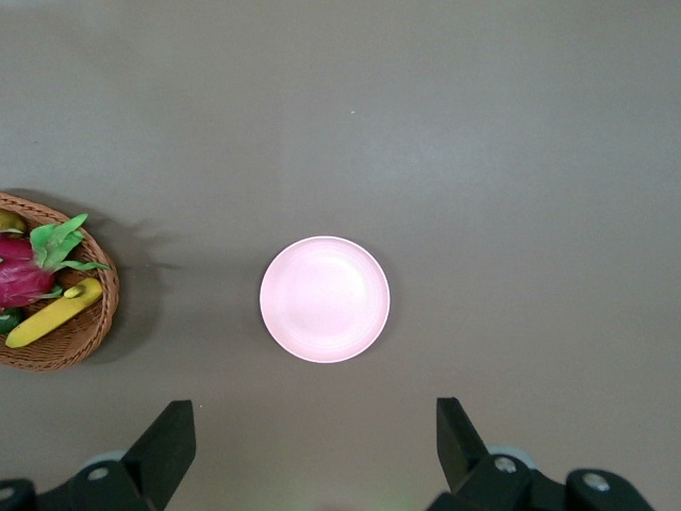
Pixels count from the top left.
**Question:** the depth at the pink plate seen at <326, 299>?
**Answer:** 25.3 inches

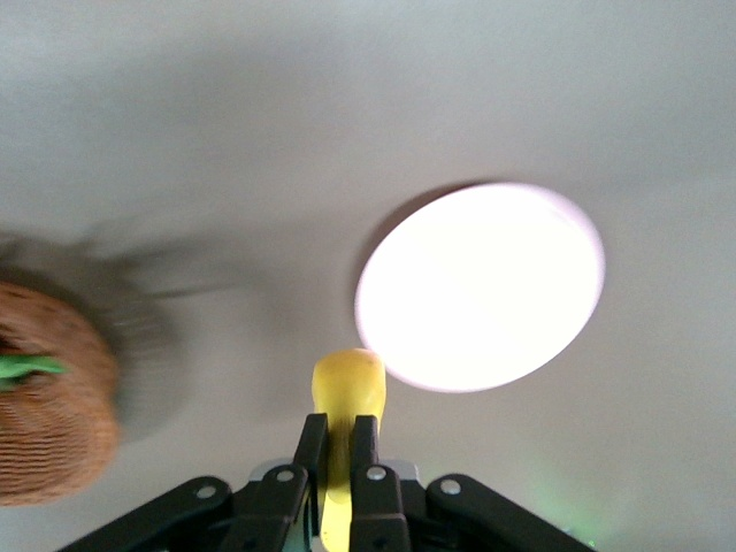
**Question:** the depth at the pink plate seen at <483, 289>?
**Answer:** 14.8 inches

